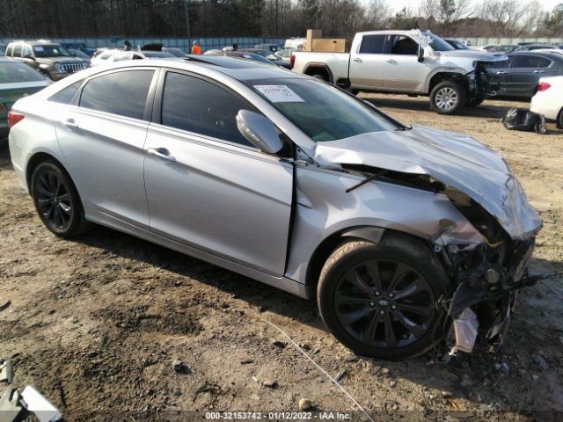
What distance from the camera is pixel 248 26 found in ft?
211

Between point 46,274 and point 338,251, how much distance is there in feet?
8.16

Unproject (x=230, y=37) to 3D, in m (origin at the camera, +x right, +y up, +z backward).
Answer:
(-6.94, 23.85, -59.31)

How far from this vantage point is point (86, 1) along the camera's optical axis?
170 feet

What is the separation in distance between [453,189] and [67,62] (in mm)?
16927

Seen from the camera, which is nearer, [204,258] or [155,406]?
[155,406]

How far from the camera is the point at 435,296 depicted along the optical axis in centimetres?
236

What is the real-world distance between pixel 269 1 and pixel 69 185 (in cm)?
7088

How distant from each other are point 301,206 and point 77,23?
59.4 meters

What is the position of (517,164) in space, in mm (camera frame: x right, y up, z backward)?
(3839, 751, -7023)

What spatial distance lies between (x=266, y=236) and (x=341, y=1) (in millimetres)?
70639

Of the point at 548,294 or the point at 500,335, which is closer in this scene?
the point at 500,335

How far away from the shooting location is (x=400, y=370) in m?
2.58

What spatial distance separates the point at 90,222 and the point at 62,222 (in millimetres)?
247

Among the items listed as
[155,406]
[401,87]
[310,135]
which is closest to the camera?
[155,406]

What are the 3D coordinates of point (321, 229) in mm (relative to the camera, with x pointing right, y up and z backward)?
(240, -108, -2596)

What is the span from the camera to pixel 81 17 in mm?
51844

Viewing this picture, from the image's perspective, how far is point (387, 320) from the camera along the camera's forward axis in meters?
2.55

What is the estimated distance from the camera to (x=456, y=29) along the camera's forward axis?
211 feet

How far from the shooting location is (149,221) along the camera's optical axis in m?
3.38

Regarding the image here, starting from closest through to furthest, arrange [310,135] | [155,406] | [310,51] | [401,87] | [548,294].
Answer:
1. [155,406]
2. [310,135]
3. [548,294]
4. [401,87]
5. [310,51]

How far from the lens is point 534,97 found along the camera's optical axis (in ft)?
32.9
